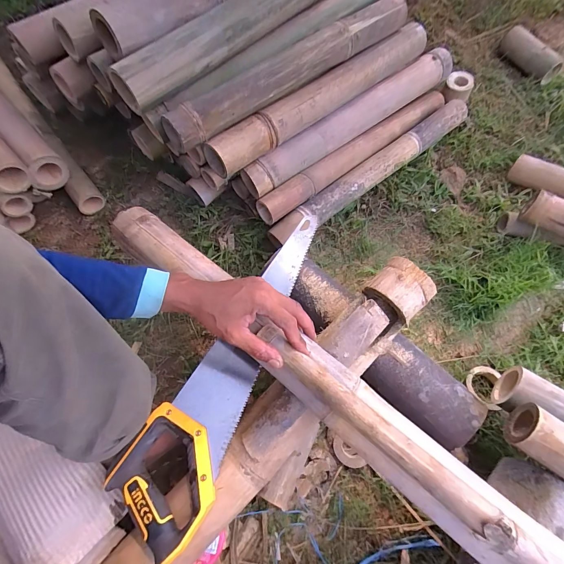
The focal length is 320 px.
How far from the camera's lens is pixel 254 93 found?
600mm

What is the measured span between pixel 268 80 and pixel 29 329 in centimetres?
58.3

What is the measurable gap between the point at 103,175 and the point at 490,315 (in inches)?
36.30

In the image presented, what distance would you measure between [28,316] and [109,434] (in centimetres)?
22.1

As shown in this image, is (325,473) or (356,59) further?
(356,59)

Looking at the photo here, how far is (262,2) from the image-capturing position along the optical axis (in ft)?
1.978

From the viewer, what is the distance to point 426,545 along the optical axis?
1.605ft

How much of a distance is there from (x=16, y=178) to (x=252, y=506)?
2.414ft

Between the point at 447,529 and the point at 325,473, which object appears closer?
the point at 447,529

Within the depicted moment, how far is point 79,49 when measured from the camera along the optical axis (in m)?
0.592

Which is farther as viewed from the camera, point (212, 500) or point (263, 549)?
point (263, 549)

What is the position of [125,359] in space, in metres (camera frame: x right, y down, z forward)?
(-0.166, 0.082, 0.341)

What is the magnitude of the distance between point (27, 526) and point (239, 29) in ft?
2.749

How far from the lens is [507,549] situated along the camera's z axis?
0.296m

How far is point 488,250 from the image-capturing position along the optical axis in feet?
2.281

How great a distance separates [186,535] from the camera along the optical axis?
1.240 ft

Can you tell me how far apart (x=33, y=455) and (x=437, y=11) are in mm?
1596

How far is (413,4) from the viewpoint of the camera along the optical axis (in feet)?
3.608

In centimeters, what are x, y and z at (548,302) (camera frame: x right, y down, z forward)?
(54.4, 4.3, 65.3)

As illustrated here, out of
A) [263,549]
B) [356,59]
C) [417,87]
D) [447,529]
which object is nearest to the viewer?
[447,529]

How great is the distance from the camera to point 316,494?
52.1 centimetres

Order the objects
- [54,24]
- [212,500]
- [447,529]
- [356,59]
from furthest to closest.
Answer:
1. [356,59]
2. [54,24]
3. [212,500]
4. [447,529]

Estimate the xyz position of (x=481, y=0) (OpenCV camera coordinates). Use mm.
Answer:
(716, -1009, 1148)
